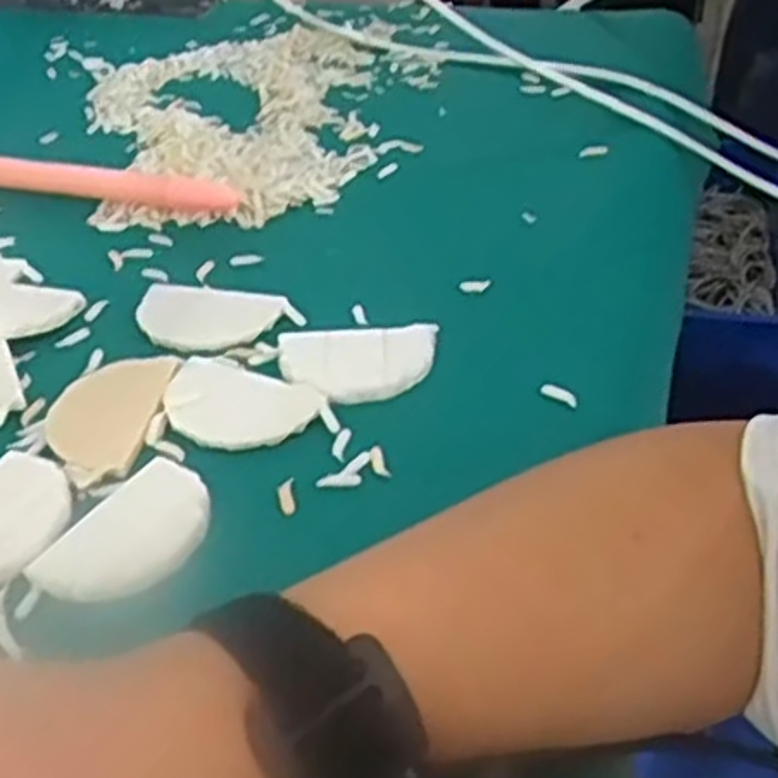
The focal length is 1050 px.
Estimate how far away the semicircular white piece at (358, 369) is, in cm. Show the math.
Endpoints: (280, 371), (434, 361)
Physical size ≈ 6.7 cm
Apparent size = sqrt((434 - 280)^2 + (371 - 361)^2) = 154 px
Depth = focal length * physical size / apparent size = 1050 * 6.7 / 154 = 45.7 cm
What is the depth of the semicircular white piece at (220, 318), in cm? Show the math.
Endpoints: (136, 308), (278, 319)
Physical size ≈ 6.7 cm
Apparent size = sqrt((278 - 136)^2 + (319 - 308)^2) = 142 px
Depth = focal length * physical size / apparent size = 1050 * 6.7 / 142 = 49.5 cm
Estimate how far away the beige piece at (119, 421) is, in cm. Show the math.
Endpoints: (135, 358), (78, 488)
Physical size ≈ 5.9 cm
Apparent size = sqrt((135 - 78)^2 + (488 - 358)^2) = 142 px
Depth = focal length * physical size / apparent size = 1050 * 5.9 / 142 = 43.6 cm
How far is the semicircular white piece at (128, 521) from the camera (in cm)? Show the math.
Endpoints: (53, 597), (198, 474)
Physical size ≈ 7.0 cm
Apparent size = sqrt((198 - 53)^2 + (597 - 474)^2) = 190 px
Depth = focal length * physical size / apparent size = 1050 * 7.0 / 190 = 38.7 cm
